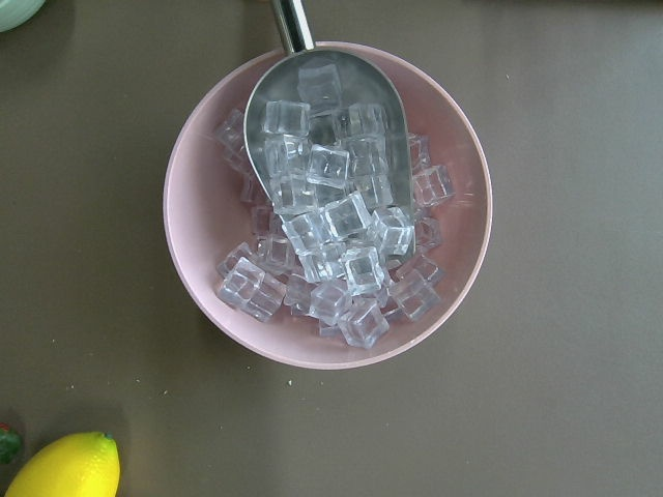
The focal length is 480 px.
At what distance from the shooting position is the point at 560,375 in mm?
387

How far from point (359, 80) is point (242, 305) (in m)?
0.161

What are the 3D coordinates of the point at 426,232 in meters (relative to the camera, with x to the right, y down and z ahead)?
(0.067, -0.010, 0.344)

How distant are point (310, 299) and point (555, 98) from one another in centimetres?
26.4

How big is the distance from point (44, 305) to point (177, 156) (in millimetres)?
193

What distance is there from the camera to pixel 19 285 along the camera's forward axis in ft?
1.249

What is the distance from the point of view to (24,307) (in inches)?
14.97

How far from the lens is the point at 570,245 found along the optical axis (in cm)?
39.1

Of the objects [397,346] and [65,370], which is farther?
[65,370]

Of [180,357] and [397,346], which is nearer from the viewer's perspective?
[397,346]

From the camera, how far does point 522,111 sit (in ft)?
1.292

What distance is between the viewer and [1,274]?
14.99 inches

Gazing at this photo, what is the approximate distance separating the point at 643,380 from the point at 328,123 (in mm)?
327

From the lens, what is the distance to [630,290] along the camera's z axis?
1.280 ft

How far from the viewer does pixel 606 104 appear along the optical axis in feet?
1.298

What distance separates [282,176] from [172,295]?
0.500 feet

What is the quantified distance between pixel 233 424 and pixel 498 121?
0.325 metres

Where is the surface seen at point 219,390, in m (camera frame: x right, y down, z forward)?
(-0.090, 0.115, 0.381)

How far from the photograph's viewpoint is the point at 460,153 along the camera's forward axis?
0.312 m

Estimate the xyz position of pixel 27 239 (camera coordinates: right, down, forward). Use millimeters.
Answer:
(-244, -6, 382)
